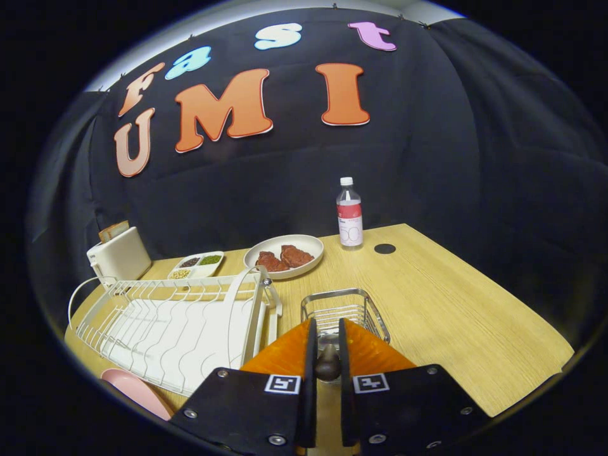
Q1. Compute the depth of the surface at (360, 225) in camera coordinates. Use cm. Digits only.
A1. 47.5

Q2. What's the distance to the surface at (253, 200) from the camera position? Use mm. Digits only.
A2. 641

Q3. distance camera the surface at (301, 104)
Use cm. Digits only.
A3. 53.5

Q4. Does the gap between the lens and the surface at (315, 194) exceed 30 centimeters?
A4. yes

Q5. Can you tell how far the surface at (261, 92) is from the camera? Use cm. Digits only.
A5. 51.1

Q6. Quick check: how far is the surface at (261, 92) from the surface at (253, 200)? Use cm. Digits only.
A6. 41.3

